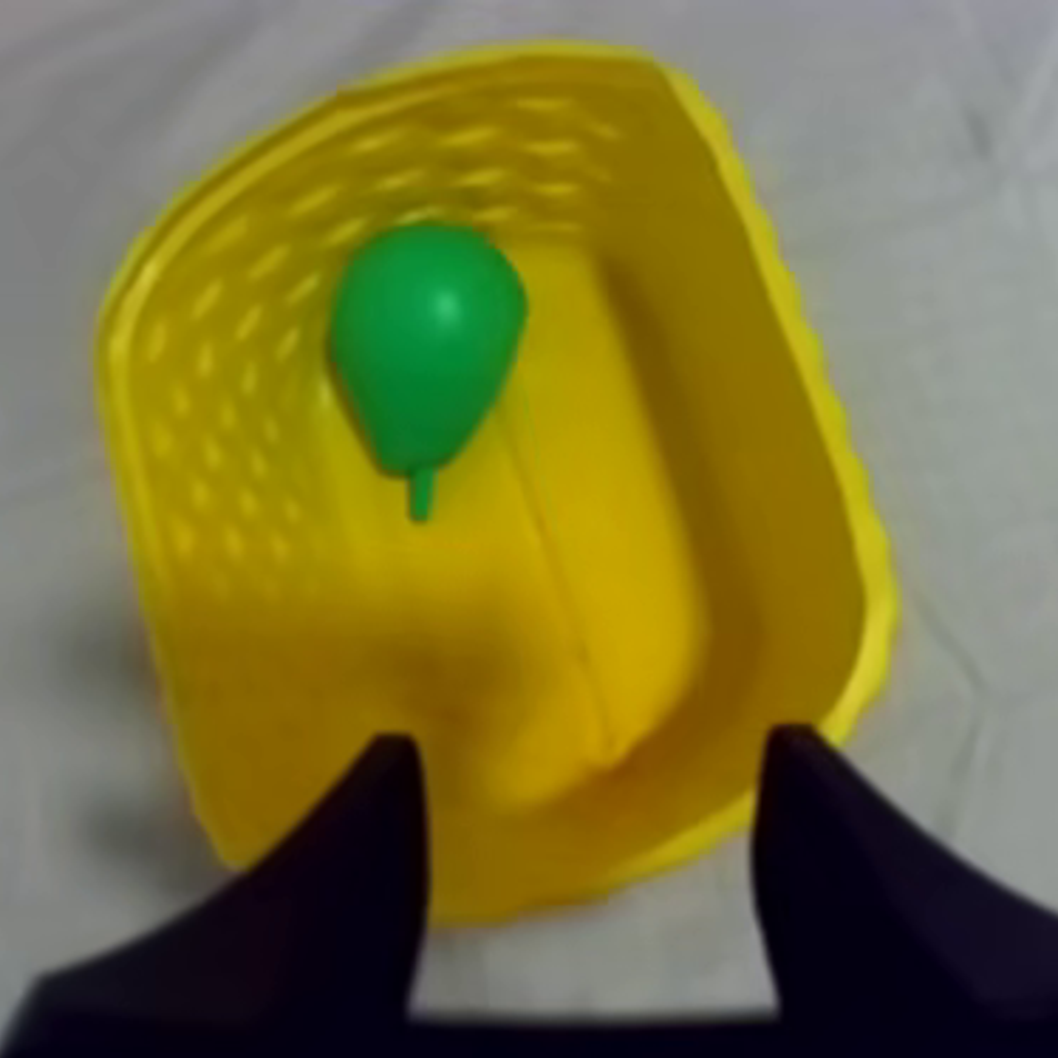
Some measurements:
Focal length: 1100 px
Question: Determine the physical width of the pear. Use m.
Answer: 0.065

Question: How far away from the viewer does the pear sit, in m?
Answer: 0.353

